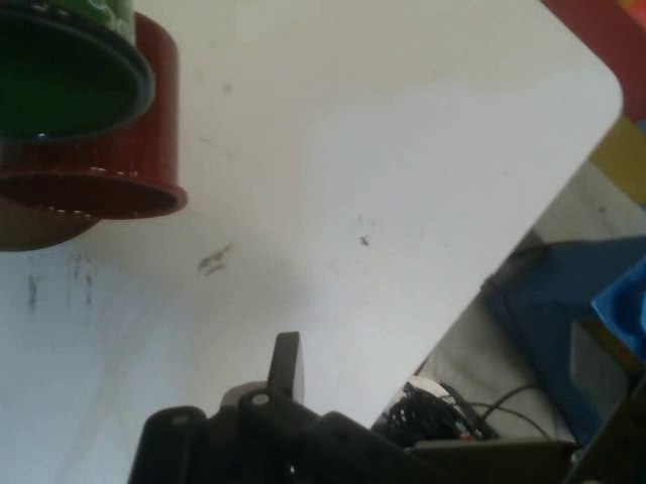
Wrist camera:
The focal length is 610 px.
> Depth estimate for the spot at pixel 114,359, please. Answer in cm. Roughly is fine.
40 cm
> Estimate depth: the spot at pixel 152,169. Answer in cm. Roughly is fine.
29 cm
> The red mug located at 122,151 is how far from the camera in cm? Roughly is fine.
28 cm
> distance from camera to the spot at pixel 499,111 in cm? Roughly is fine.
46 cm
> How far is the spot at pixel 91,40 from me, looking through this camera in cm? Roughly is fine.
17 cm
